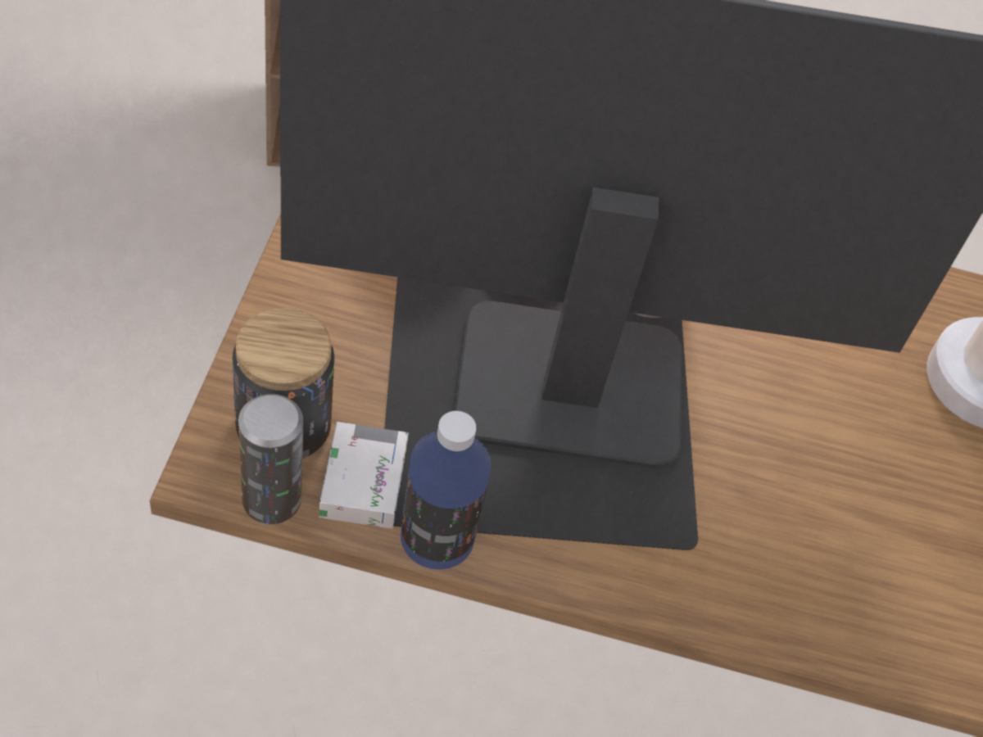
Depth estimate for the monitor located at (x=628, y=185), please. 1136 mm
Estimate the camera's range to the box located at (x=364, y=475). 1245 mm
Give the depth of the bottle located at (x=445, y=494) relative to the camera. 1128 mm
